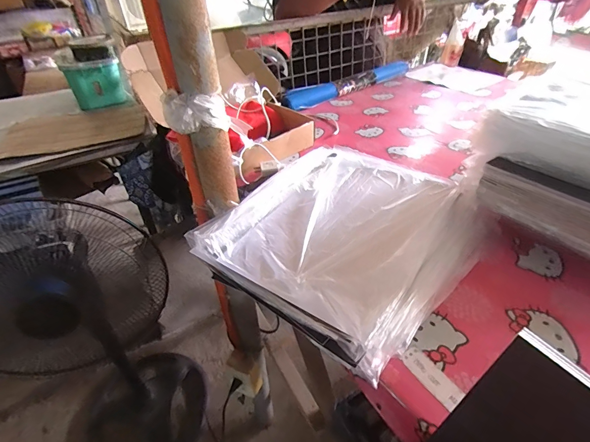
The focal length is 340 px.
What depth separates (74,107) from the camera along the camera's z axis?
1.600m

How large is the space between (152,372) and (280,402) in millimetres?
497

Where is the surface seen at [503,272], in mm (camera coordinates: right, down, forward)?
(324, 80, 529)

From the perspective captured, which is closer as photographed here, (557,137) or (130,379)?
(557,137)

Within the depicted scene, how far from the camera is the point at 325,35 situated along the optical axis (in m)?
1.207

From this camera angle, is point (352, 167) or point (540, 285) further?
point (352, 167)

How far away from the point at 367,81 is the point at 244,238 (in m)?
0.950

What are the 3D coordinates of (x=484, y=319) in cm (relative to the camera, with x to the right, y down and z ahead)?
(26.8, 14.0, 48.2)

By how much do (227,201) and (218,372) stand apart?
0.986m

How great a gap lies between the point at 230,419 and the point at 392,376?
3.026 ft

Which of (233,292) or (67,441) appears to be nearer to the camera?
(233,292)

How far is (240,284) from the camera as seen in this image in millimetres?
501

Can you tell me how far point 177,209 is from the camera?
104.8cm

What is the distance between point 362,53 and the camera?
131.7cm

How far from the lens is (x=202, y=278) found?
4.648 feet

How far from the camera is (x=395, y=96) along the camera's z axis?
3.932 feet

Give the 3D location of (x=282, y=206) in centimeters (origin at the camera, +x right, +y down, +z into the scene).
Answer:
(-2.3, -2.7, 60.9)

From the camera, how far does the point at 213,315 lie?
1491 mm

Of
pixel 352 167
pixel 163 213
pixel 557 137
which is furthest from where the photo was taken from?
pixel 163 213

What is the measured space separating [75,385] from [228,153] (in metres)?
1.229

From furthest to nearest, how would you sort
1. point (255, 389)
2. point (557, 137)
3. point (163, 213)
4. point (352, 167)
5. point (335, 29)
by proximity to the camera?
point (335, 29) → point (163, 213) → point (255, 389) → point (352, 167) → point (557, 137)

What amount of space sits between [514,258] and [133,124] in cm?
144.1

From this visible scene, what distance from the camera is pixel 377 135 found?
969mm
